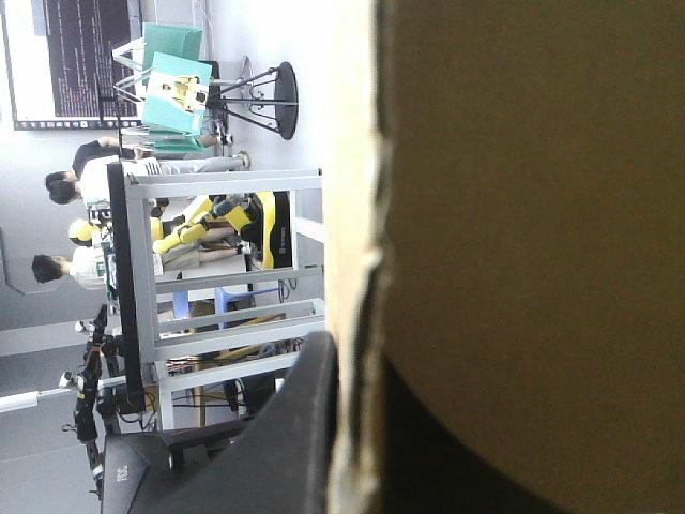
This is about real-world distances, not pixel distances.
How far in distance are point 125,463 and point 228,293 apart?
2.12 m

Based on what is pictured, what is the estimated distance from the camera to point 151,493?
146.4cm

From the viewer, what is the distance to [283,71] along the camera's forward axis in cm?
314.7

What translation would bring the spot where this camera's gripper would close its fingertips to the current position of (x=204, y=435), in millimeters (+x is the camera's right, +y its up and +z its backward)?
(-399, -580, -1470)

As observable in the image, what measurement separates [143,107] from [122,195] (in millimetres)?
1431

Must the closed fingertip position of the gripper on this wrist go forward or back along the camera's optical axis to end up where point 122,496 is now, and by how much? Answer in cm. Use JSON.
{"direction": "forward", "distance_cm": 134.3}

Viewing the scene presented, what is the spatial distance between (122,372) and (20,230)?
280.9 centimetres

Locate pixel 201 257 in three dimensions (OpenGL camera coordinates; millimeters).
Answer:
(-927, -183, -3602)

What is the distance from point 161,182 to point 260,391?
1508 millimetres

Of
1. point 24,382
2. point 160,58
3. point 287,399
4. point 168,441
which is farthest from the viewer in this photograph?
point 24,382

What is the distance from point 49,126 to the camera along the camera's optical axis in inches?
158.47

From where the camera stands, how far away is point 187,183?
1.75m

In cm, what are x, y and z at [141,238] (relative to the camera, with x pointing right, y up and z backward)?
(-63.2, -2.4, -171.1)

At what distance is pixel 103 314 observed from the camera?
2359 mm

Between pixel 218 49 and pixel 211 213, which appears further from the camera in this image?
pixel 218 49

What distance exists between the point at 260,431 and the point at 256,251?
3515 mm

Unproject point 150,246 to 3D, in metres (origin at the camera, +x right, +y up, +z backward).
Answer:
(-0.629, -0.054, -1.781)

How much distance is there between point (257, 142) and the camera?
385.1 cm

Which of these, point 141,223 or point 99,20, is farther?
point 99,20

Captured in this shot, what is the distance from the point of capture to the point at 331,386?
0.09 m

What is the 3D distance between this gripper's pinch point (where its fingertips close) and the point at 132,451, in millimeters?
1652

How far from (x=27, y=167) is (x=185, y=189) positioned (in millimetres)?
2948

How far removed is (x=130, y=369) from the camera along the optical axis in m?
1.74

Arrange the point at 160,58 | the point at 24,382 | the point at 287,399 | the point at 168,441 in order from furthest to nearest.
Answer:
the point at 24,382 > the point at 160,58 > the point at 168,441 > the point at 287,399

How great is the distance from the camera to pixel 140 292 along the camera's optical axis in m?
1.72

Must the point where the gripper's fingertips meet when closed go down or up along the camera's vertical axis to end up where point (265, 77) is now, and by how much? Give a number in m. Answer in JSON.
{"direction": "up", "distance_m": 1.030}

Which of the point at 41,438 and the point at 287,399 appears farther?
the point at 41,438
